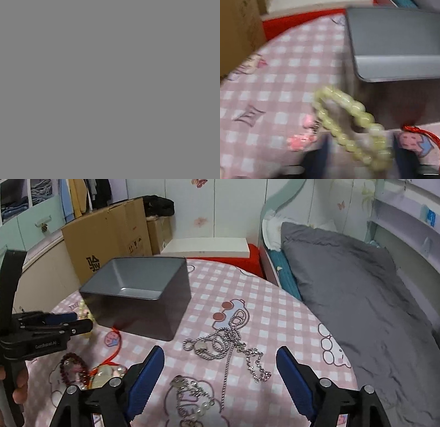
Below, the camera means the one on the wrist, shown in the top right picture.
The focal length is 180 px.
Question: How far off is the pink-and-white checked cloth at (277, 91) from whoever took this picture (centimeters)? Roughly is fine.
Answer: About 18 centimeters

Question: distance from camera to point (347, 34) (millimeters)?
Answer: About 133 millimeters

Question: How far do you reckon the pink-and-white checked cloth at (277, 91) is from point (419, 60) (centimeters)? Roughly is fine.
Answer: About 17 centimeters

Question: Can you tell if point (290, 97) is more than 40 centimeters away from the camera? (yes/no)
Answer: No

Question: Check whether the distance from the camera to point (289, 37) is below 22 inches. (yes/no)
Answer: Yes

